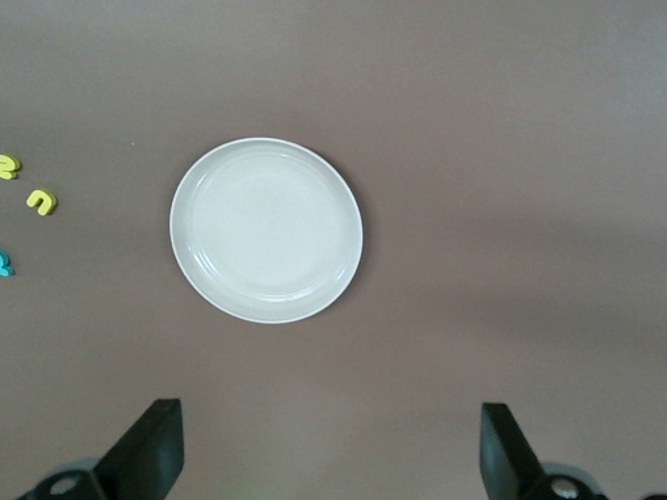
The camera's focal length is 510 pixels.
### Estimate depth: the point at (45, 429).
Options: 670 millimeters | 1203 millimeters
670 millimeters

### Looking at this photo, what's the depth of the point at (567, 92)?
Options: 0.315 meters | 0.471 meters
0.471 meters

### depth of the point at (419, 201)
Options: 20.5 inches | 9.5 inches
20.5 inches

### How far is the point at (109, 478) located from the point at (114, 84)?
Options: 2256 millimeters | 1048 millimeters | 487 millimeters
487 millimeters

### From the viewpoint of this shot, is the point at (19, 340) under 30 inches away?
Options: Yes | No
Yes

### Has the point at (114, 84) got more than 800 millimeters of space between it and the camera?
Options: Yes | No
No

